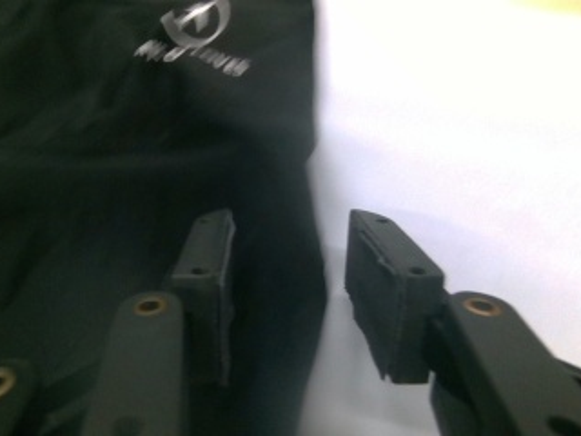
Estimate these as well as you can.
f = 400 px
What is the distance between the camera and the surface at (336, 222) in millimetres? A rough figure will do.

About 126 mm

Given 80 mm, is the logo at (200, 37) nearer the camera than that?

No

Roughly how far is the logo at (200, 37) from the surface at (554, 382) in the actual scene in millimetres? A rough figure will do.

About 173 mm

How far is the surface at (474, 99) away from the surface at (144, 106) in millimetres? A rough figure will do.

About 133 mm

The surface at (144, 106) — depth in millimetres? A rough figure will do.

About 158 mm

